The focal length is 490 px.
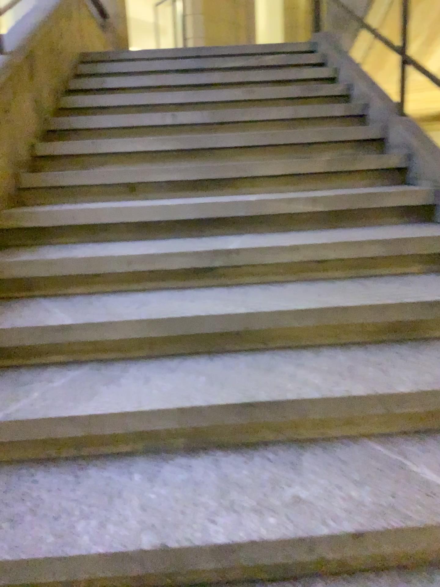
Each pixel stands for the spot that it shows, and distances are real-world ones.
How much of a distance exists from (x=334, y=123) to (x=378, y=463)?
6.90 feet

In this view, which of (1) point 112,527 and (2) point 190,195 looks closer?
(1) point 112,527

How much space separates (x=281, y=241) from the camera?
6.21ft

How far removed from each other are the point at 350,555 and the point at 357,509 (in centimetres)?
9

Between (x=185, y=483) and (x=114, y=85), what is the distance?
3014 millimetres

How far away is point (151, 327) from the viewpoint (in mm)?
1605

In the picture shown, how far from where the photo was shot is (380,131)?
2.68 meters

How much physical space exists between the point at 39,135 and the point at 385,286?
208 centimetres

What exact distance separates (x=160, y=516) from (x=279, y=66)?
335cm

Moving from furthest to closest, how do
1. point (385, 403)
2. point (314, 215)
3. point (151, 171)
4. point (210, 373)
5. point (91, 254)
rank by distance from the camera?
point (151, 171) → point (314, 215) → point (91, 254) → point (210, 373) → point (385, 403)

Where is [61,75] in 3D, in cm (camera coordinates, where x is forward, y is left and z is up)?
(333, 107, 143)

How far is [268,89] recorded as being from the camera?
128 inches

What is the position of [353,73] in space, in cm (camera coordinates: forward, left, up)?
(335, -91, 146)

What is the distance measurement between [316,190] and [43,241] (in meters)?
1.30

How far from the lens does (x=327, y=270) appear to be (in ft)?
6.32

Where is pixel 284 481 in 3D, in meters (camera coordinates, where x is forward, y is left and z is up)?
(1.21, -0.16, -0.48)

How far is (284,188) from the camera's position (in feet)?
8.07

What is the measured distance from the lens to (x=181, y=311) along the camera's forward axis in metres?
1.63

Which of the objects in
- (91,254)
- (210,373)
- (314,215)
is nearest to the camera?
(210,373)

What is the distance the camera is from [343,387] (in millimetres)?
1362

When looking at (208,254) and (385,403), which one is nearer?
(385,403)

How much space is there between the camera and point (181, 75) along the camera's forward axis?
3.59 metres

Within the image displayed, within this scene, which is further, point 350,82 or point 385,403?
point 350,82
